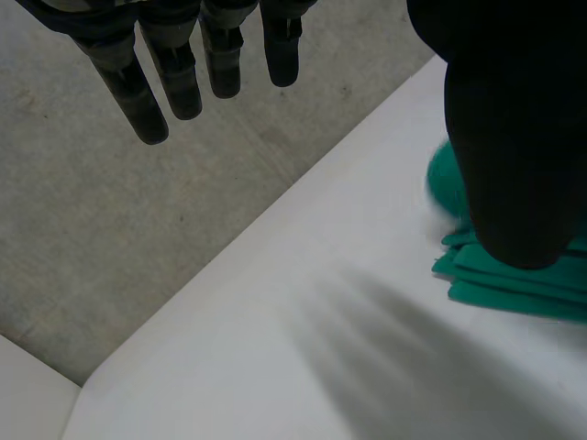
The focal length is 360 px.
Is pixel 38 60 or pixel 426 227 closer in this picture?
pixel 426 227

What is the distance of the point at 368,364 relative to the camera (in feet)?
0.86

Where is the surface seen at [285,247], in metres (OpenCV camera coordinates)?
(-0.013, 0.035, 0.521)

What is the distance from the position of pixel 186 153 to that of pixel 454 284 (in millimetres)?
549

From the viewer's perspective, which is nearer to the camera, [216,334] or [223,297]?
[216,334]

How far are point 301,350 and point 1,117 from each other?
2.000ft

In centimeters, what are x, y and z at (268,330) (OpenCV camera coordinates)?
(-2.8, 11.4, 38.1)

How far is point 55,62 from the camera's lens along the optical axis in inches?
22.91

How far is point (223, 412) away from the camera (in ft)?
1.07

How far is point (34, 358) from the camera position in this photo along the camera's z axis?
64.2 cm

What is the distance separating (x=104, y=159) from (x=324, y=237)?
432mm

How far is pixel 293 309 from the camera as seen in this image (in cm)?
38.1

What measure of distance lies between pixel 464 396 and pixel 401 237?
0.565 ft

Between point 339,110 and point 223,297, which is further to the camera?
point 339,110

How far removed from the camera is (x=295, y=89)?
0.71 meters

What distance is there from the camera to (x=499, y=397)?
18.9cm

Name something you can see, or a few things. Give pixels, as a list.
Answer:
- cloth (514, 287)

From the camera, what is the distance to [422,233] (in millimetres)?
335
